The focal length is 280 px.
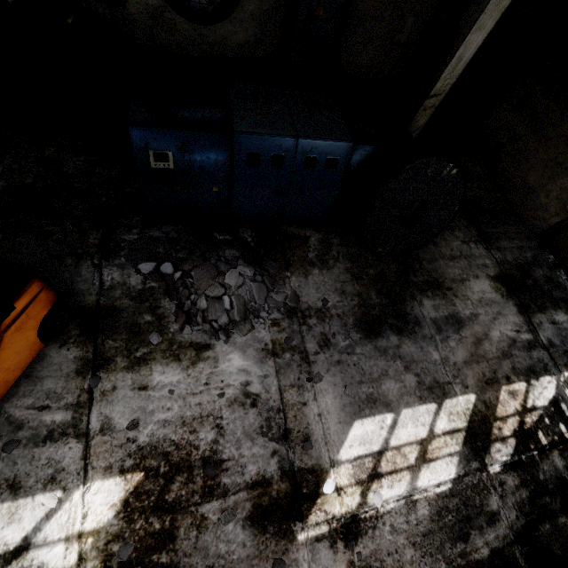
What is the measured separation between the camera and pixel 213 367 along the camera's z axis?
4543mm

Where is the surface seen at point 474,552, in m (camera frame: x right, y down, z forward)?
(2.83, 3.98, 4.21)

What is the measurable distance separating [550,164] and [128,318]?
10756mm

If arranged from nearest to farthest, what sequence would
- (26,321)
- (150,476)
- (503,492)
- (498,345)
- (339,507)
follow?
1. (26,321)
2. (150,476)
3. (339,507)
4. (503,492)
5. (498,345)

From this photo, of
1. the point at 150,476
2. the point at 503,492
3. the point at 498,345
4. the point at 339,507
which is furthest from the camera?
the point at 498,345

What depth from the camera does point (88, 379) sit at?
4.09 meters

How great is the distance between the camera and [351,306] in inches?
223

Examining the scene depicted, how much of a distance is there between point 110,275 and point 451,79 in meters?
8.65

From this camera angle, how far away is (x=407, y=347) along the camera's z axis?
552 centimetres

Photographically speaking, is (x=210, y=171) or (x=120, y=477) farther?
(x=210, y=171)

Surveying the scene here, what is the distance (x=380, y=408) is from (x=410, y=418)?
569mm

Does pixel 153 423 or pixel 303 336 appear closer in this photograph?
pixel 153 423

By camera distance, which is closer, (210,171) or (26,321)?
(26,321)

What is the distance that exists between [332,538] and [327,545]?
0.32 feet

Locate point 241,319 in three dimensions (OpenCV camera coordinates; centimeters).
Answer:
(-74, 63, 500)

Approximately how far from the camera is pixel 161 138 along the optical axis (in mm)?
4301

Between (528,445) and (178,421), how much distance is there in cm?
615

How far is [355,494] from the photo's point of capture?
420 cm

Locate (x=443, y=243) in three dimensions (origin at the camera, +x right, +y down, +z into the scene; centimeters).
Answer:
(398, -101, 709)

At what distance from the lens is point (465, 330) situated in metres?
6.03

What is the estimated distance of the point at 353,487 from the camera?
4.23 m

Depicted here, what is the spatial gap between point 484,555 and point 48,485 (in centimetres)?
613

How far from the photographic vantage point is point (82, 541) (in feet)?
11.0
